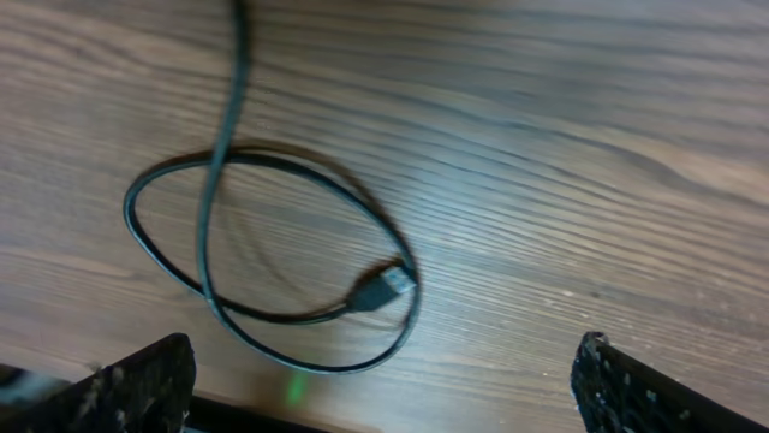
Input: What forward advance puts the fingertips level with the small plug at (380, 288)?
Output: Close to 99 millimeters.
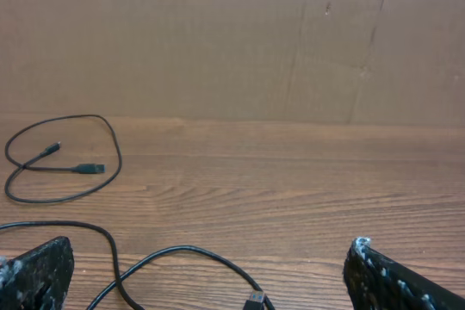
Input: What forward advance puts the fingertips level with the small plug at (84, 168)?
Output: Close to 306 millimeters.
